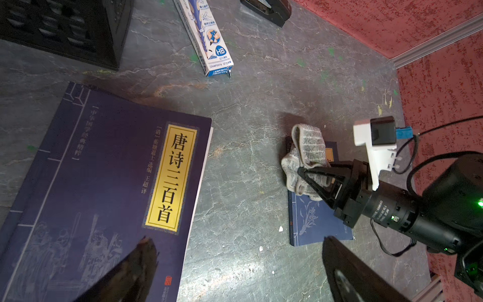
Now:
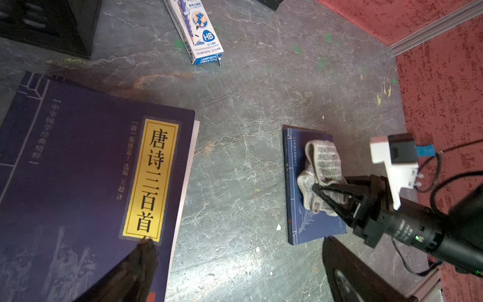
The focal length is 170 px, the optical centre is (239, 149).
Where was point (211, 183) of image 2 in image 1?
[219, 184]
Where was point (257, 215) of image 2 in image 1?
[260, 216]
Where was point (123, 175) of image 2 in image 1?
[147, 172]
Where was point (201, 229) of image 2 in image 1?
[209, 226]
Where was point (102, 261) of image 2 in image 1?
[128, 246]
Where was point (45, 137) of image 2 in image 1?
[85, 137]
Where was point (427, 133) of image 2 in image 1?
[428, 144]
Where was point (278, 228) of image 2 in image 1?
[281, 229]
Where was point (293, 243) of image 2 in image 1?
[294, 244]
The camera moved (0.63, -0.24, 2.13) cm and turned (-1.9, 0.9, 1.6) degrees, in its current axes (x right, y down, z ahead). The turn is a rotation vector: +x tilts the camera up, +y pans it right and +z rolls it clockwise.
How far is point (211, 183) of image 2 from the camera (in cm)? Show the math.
Match in image 1: (219, 184)
Lens distortion: small
Without the rotation = (219, 184) rotated by (1.9, -0.9, -1.6) degrees = (217, 179)
Parallax in x = 217 - 211 = 6 px, too small to triangulate
Depth by eye ≈ 23.7 cm
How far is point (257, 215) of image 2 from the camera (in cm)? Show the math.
Match in image 1: (260, 216)
Lens distortion: small
Without the rotation = (260, 216) rotated by (1.9, -0.9, -1.6) degrees = (259, 209)
Parallax in y = 209 - 215 = -6 px, too small to triangulate
Depth by eye ≈ 26.5 cm
